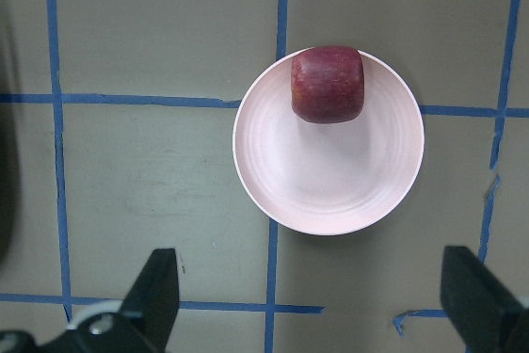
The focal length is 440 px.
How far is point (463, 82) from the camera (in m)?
0.467
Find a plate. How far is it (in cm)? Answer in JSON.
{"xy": [327, 182], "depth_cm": 48.0}
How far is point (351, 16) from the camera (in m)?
0.456
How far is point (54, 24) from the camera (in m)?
0.459
